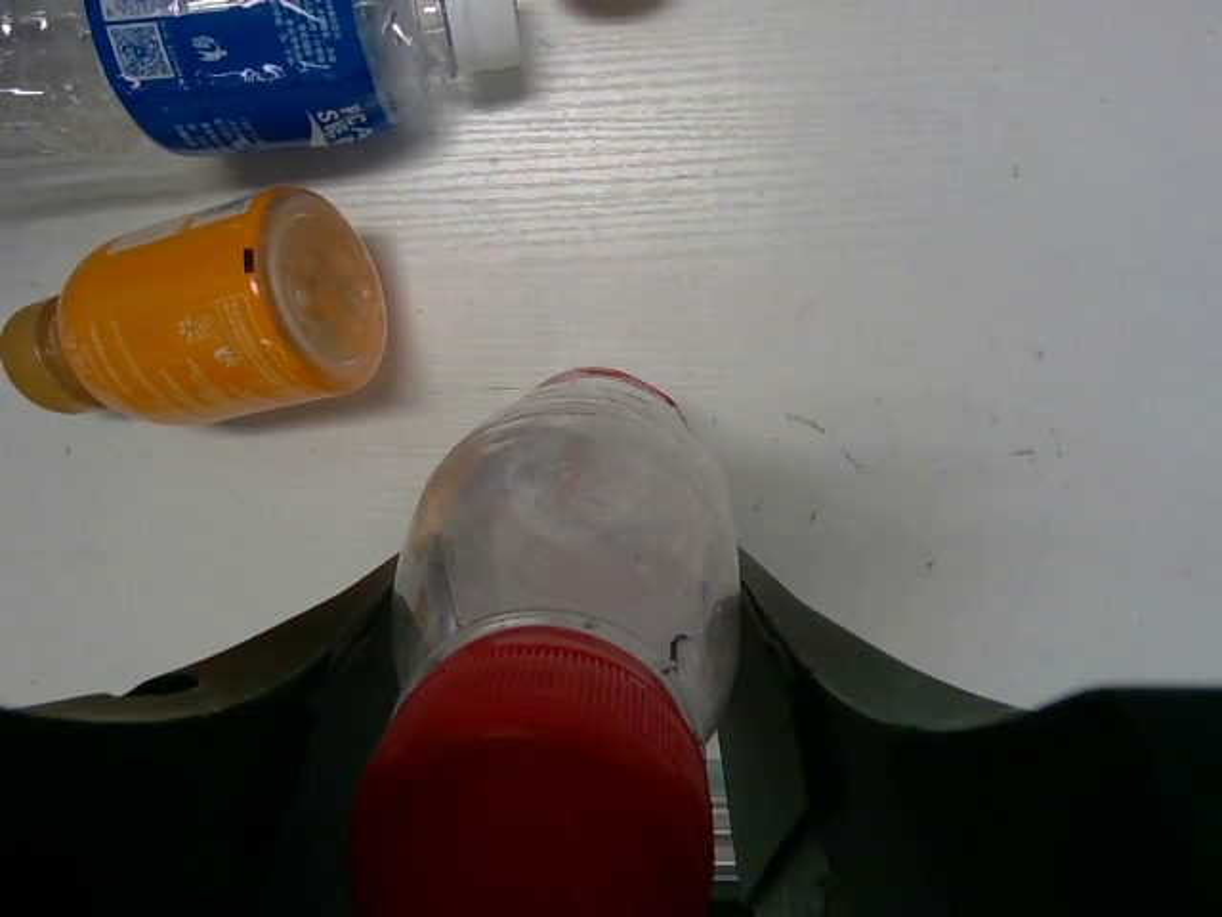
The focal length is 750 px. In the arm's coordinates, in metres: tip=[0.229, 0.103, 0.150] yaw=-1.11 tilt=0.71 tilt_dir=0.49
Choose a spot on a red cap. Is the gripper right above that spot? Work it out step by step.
Red cap: pixel (537, 782)
Where the gripper would land: (579, 553)
Gap right in the picture ≈ 0.001 m
Gap up in the picture ≈ -0.003 m
Picture right, in the arm's axes = (cos(yaw), sin(yaw)) = (cos(-1.11), sin(-1.11)) = (0.445, -0.896)
Picture up, in the arm's axes = (-sin(yaw), cos(yaw)) = (0.896, 0.445)
Move = gap right × picture right + gap up × picture up = 0.001 × (0.445, -0.896) + (-0.003) × (0.896, 0.445) = (-0.002, -0.002) m
Target = tip + move = (0.229, 0.103) + (-0.002, -0.002) = (0.227, 0.101) m
Length of the move = √((-0.002)² + (-0.002)²) = 0.003 m
Lined up (within 0.02 m)? 0.003 < 0.02, so yes
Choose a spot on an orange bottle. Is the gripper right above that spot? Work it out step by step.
Orange bottle: pixel (243, 306)
Where the gripper would land: (579, 553)
Gap right in the picture ≈ -0.097 m
Gap up in the picture ≈ 0.050 m
Picture right, in the arm's axes = (cos(yaw), sin(yaw)) = (cos(-1.11), sin(-1.11)) = (0.445, -0.896)
Picture up, in the arm's axes = (-sin(yaw), cos(yaw)) = (0.896, 0.445)
Move = gap right × picture right + gap up × picture up = -0.097 × (0.445, -0.896) + 0.050 × (0.896, 0.445) = (0.002, 0.109) m
Target = tip + move = (0.229, 0.103) + (0.002, 0.109) = (0.231, 0.212) m
Length of the move = √(0.002² + 0.109²) = 0.109 m
Lined up (within 0.02 m)? 0.109 ≥ 0.02, so no
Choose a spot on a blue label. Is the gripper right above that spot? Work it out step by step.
Blue label: pixel (231, 75)
Where the gripper would land: (579, 553)
Gap right in the picture ≈ -0.103 m
Gap up in the picture ≈ 0.114 m
Picture right, in the arm's axes = (cos(yaw), sin(yaw)) = (cos(-1.11), sin(-1.11)) = (0.445, -0.896)
Picture up, in the arm's axes = (-sin(yaw), cos(yaw)) = (0.896, 0.445)
Move = gap right × picture right + gap up × picture up = -0.103 × (0.445, -0.896) + 0.114 × (0.896, 0.445) = (0.056, 0.143) m
Target = tip + move = (0.229, 0.103) + (0.056, 0.143) = (0.285, 0.246) m
Length of the move = √(0.056² + 0.143²) = 0.154 m
Lined up (within 0.02 m)? 0.154 ≥ 0.02, so no
